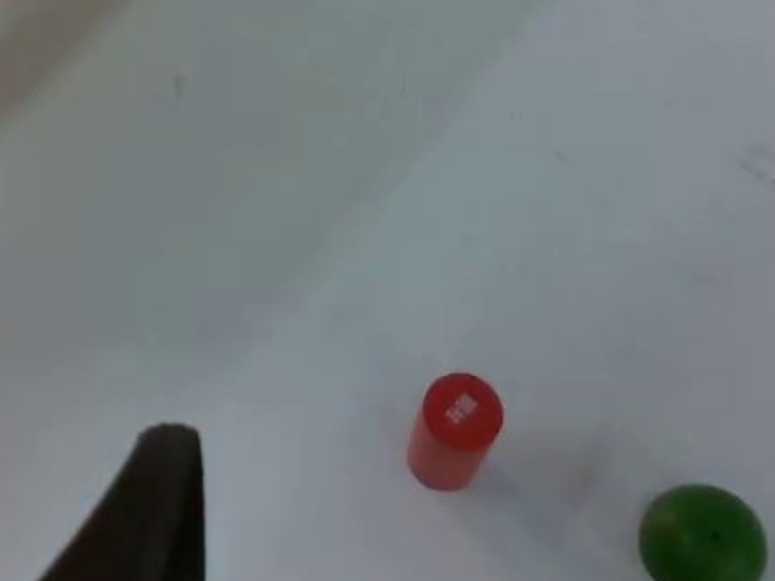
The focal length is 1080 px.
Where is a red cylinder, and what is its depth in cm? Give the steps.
Location: (458, 425)
Opposite edges: (419, 415), (489, 450)
Span in the image = sqrt((489 - 419)**2 + (450 - 415)**2) = 78 px
True span ~ 2.7 cm
Distance from the camera = focal length * true span / span in the image = 1080 * 2.7 / 78 = 37.4 cm
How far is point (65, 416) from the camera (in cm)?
46.0
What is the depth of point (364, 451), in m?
0.446
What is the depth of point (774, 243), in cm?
48.1
